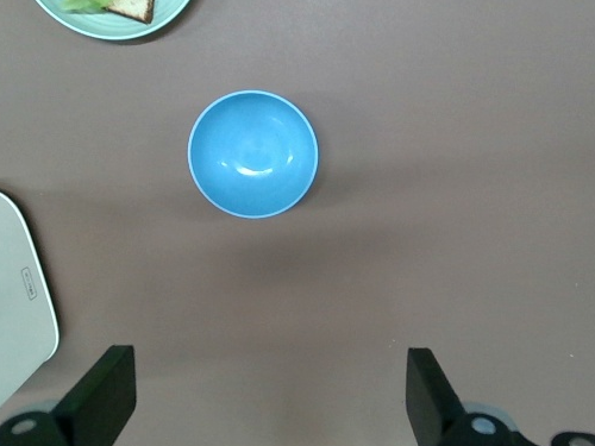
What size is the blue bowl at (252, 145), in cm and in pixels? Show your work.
Real span ≈ 13.5 cm
Edges: (188, 154), (318, 154)
Apparent span = 318 - 188 = 130 px
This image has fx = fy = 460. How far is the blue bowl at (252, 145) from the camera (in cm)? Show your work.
Depth = focal length · real span / apparent span = 460 · 13.5 / 130 = 47.8 cm
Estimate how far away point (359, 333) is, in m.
0.58
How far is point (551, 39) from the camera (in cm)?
49.9
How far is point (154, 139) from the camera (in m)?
0.53
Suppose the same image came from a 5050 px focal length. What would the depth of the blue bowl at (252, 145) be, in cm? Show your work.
Depth = focal length · real span / apparent span = 5050 · 13.5 / 130 = 524.4 cm
